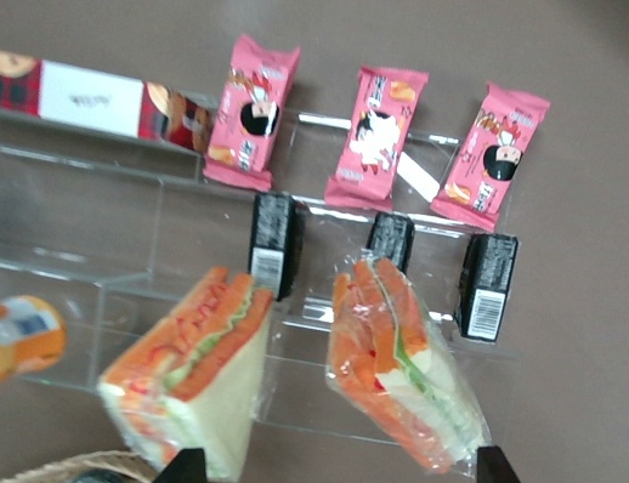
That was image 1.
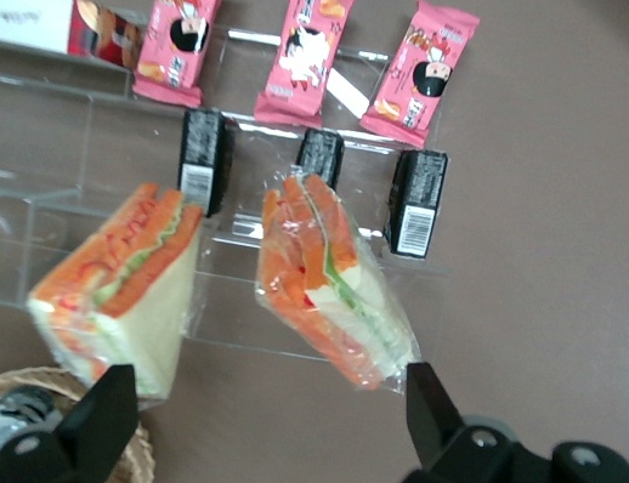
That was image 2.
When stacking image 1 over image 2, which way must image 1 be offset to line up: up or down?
up

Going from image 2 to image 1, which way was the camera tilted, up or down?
up

